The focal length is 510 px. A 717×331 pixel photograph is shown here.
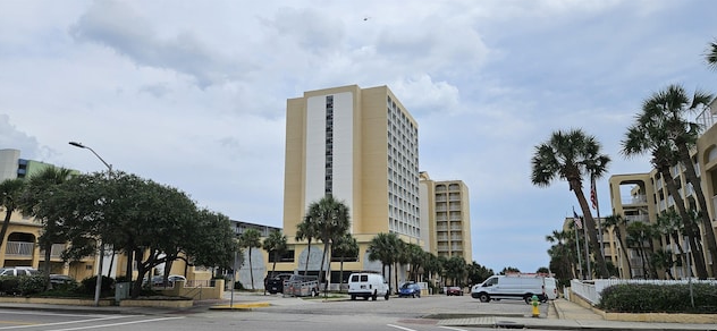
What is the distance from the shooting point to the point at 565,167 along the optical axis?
31.3m

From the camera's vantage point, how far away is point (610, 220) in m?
63.5

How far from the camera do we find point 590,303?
25.1 meters

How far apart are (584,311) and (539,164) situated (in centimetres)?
1084

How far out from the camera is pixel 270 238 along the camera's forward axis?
222 feet

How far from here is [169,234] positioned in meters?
24.6

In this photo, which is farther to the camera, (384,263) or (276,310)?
(384,263)

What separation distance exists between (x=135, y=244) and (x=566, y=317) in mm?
19997

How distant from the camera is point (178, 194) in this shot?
26.3 meters

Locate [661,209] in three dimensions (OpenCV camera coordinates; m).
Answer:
(35.55, 5.12, 59.71)

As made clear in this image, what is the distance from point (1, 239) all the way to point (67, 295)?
474 inches

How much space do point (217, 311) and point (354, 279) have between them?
16.6m

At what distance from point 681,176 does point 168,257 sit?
151 ft

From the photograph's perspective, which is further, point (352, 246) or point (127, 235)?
point (352, 246)

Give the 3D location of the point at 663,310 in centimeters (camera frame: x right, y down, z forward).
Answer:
(1113, 529, 1861)

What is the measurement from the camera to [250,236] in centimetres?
6479

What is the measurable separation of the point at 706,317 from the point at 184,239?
22080 millimetres

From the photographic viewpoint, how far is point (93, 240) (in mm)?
26366

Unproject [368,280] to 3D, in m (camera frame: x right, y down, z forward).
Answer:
(0.74, 8.82, 39.04)

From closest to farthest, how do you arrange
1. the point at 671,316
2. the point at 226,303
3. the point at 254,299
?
the point at 671,316
the point at 226,303
the point at 254,299

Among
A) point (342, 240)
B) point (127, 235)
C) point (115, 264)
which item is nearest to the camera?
point (127, 235)

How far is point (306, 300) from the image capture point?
116ft
